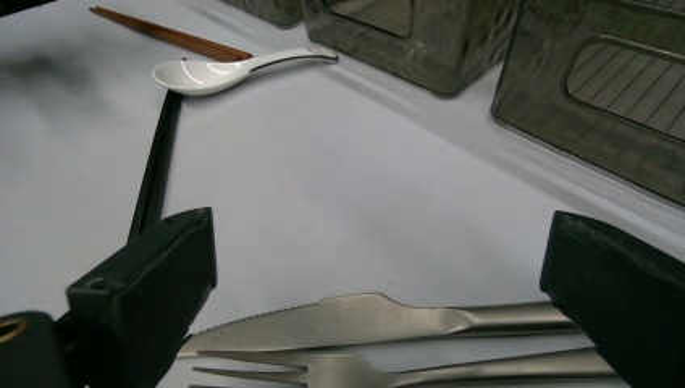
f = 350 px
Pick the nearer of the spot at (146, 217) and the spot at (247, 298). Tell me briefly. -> The spot at (247, 298), I think.
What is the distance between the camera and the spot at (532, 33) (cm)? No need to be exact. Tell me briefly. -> Roughly 17 centimeters.
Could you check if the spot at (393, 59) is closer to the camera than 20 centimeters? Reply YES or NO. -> NO.
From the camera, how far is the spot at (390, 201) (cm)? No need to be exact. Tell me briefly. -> Estimated at 18 centimeters.
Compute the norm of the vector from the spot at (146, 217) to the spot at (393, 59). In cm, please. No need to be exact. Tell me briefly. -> ~18 centimeters
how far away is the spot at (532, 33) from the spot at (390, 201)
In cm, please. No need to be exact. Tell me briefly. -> Roughly 11 centimeters.
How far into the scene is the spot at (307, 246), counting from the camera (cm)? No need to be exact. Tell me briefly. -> It's 17 centimeters away.
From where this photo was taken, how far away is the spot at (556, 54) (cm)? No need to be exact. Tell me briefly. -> About 16 centimeters.
